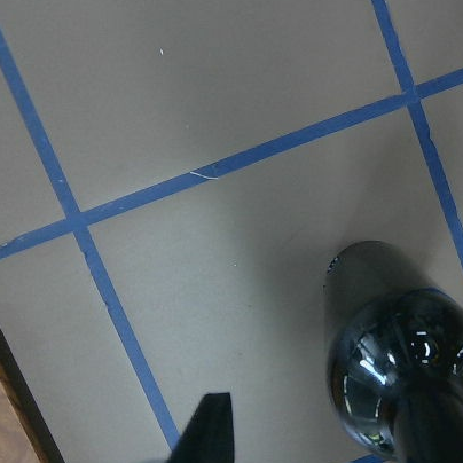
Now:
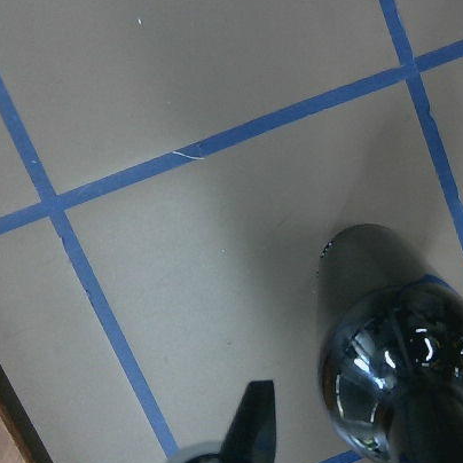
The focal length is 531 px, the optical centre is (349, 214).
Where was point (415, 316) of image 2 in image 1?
[415, 320]
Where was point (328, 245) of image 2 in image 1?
[334, 261]
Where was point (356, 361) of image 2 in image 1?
[362, 362]
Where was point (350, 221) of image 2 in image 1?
[355, 238]
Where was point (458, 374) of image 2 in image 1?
[456, 371]
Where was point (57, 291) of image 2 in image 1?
[78, 303]
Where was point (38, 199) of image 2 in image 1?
[63, 216]
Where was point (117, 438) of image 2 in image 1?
[131, 446]
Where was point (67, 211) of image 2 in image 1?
[89, 227]
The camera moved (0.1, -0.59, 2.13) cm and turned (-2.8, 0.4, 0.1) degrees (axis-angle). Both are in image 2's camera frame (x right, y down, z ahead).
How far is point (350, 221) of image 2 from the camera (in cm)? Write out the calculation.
Match in image 1: (355, 238)
Lens distortion: small
Corrected for the turn = (355, 238) rotated by (2.8, -0.4, -0.1) degrees = (351, 212)
Disparity in y = 212 − 221 = -9 px, too small to triangulate
Depth ≈ 35.2 cm
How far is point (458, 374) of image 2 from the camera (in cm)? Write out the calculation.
Match in image 1: (456, 371)
Lens distortion: small
Corrected for the turn = (456, 371) rotated by (2.8, -0.4, -0.1) degrees = (451, 343)
Disparity in y = 343 − 374 = -31 px
Pixels from centre = 343 − 214 = 129 px
Depth = (focal length × move down − pixels from centre × move ahead) ÷ disparity = (531 × (-0.59) − 129 × 2.13) ÷ (-31) = (-313.29 − 274.77) ÷ (-31) = -588.06 ÷ (-31) = 19.0 cm
